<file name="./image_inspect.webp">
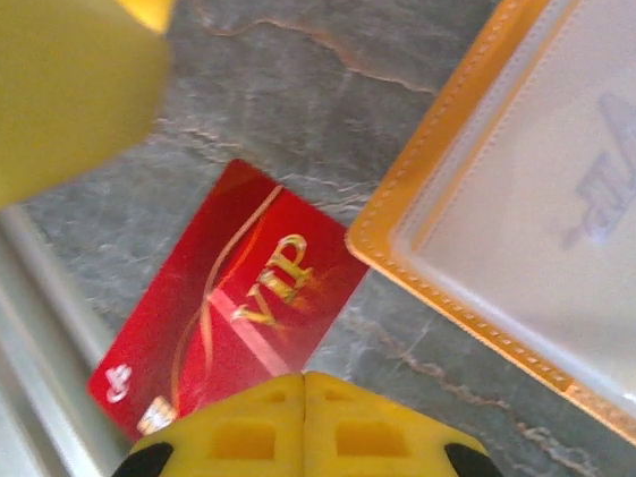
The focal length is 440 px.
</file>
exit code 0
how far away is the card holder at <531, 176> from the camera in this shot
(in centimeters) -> 9.6 cm
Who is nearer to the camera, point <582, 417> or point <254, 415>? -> point <254, 415>
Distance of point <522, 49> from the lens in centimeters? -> 10.1 cm
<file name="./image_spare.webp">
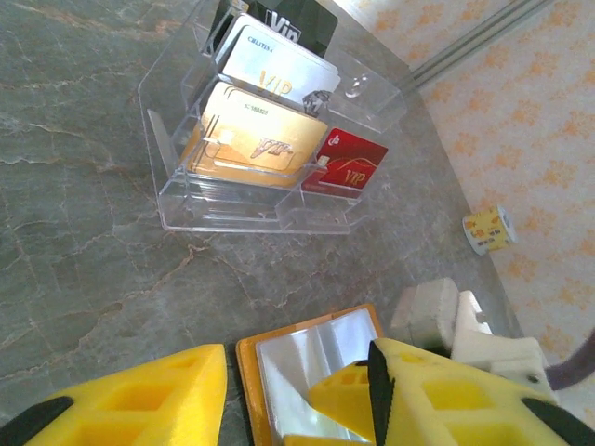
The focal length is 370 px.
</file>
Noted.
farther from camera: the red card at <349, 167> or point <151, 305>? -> the red card at <349, 167>
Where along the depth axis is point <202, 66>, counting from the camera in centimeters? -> 19.4 cm
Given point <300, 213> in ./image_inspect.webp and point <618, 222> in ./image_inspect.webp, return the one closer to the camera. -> point <618, 222> in ./image_inspect.webp
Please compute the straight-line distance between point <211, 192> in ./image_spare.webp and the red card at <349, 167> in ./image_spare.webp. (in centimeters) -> 12.0 cm
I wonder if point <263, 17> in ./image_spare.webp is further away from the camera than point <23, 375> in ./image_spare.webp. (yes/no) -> yes
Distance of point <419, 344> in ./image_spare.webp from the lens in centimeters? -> 14.2 cm
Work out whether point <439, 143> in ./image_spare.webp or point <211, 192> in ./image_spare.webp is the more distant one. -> point <439, 143> in ./image_spare.webp
